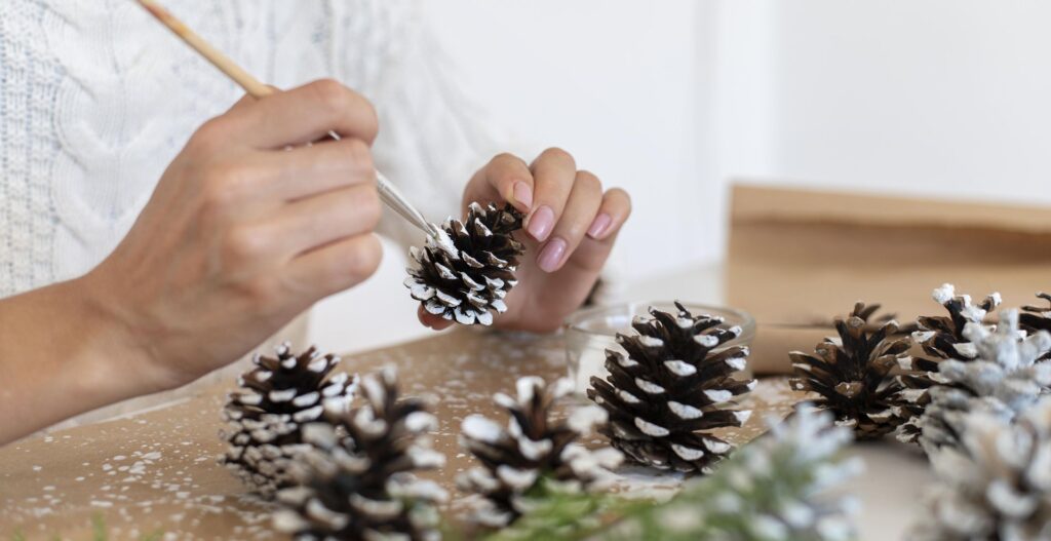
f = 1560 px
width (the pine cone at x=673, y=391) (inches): 2.4
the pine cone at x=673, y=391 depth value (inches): 23.3
